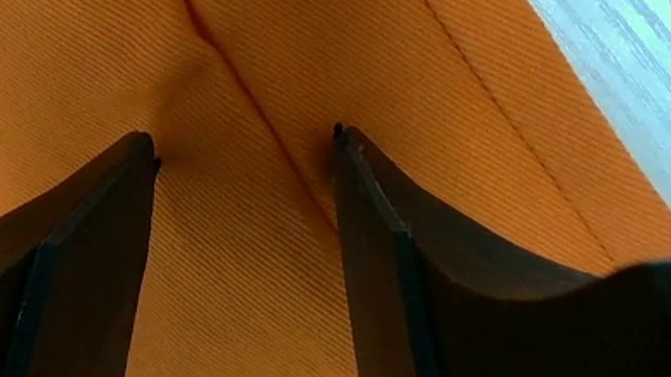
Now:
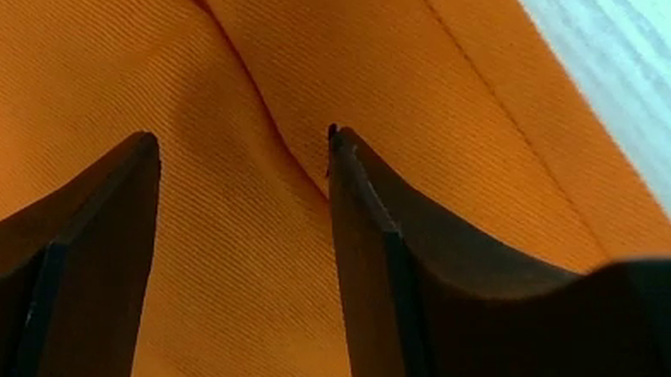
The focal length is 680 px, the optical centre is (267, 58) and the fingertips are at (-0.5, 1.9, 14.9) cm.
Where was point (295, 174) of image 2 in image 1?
[301, 197]
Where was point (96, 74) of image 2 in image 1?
[95, 112]
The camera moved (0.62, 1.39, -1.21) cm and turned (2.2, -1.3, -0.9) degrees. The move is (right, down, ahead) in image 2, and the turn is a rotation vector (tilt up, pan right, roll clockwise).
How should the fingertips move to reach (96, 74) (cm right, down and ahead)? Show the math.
Match in image 1: (95, 112)
Lens distortion: small
Without the rotation = (95, 112) rotated by (-2.2, 1.3, 0.9) degrees = (110, 135)
Parallax in y = 135 - 74 = 61 px
Pixels from centre = 135 - 58 = 77 px
Depth = (focal length * move down - pixels from centre * move ahead) / parallax = (680 * 1.39 - 77 * (-1.21)) / 61 = (945.2 - (-93.17)) / 61 = 1038.37 / 61 = 17.0 cm
Right of the camera = (x - centre x) * depth / focal length = (96 - 267) * 17.0 / 680 = -4.3 cm
Down from the camera = (y - centre y) * depth / focal length = (74 - 58) * 17.0 / 680 = 0.4 cm
Offset = (right, down, depth) - fingertips = (-4.3, 0.4, 17.0) - (-0.5, 1.9, 14.9) = (-3.8, -1.5, 2.1) cm
Between the fingers? no
